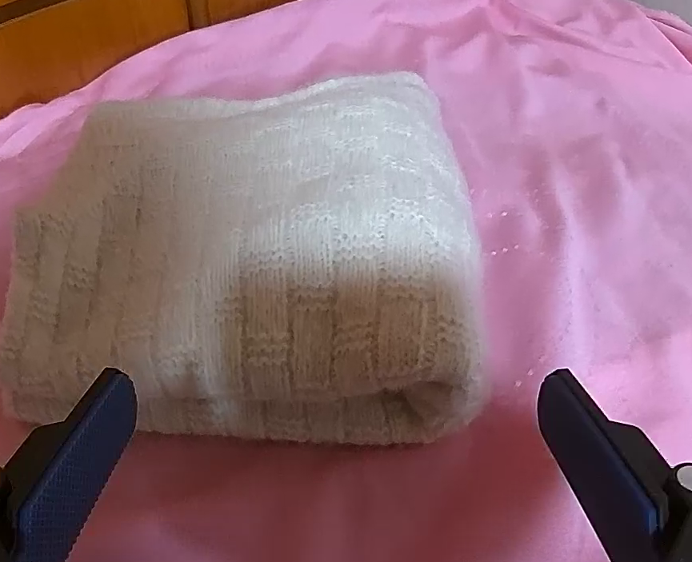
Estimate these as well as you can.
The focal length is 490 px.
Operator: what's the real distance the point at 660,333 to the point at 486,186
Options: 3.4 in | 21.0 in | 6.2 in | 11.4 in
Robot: 6.2 in
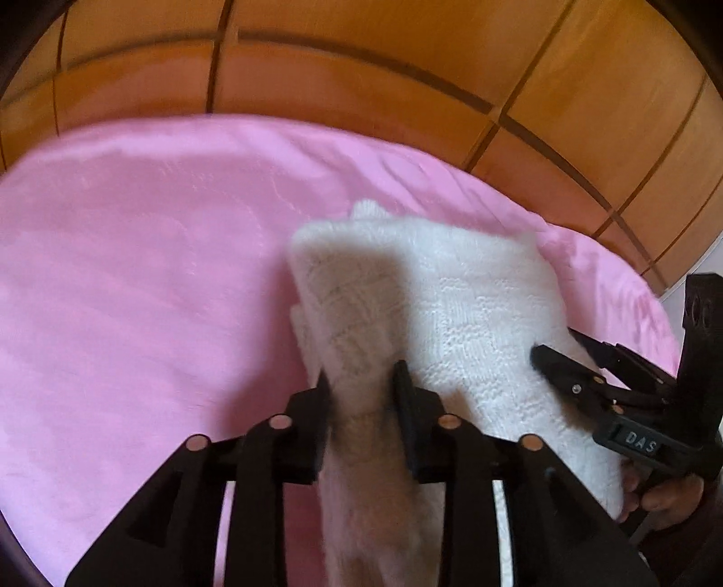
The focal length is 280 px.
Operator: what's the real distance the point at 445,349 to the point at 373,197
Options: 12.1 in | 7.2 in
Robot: 7.2 in
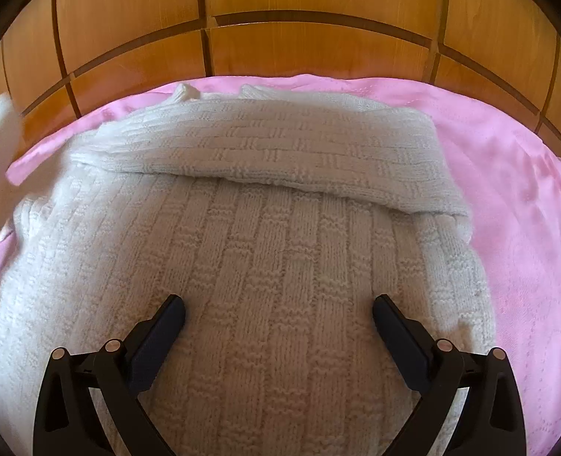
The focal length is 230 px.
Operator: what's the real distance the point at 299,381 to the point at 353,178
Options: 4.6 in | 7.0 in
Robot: 4.6 in
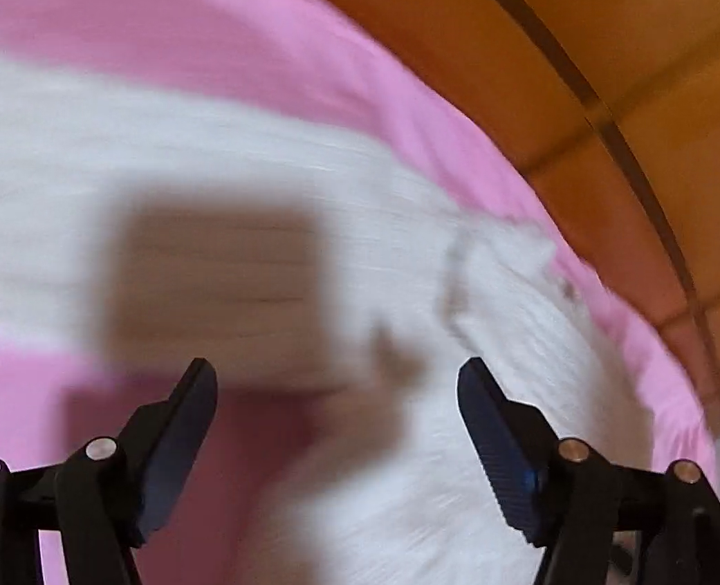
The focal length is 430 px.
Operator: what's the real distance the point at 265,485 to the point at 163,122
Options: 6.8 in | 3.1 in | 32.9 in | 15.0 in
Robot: 6.8 in
